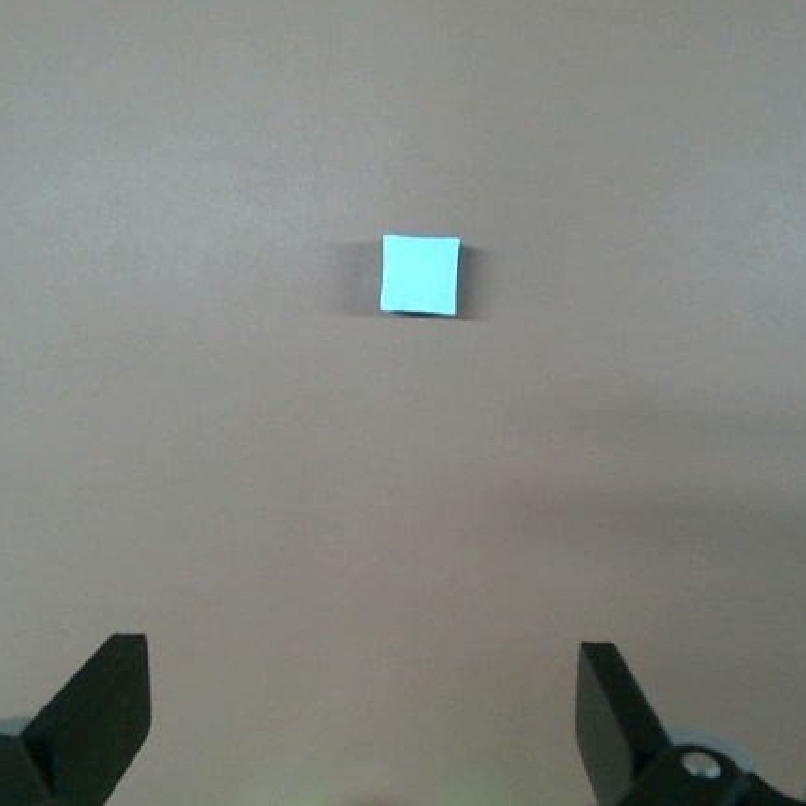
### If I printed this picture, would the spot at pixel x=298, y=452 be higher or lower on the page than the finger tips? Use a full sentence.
The spot at pixel x=298, y=452 is higher in the picture.

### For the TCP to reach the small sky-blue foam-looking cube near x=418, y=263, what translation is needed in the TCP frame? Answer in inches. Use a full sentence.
Your fingertips get to the small sky-blue foam-looking cube near x=418, y=263 if you move the hand 0.6 inches to the right, 5.5 inches up and 16.6 inches forward.

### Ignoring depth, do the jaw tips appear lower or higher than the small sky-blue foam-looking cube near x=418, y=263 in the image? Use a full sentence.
The jaw tips are lower in the image.

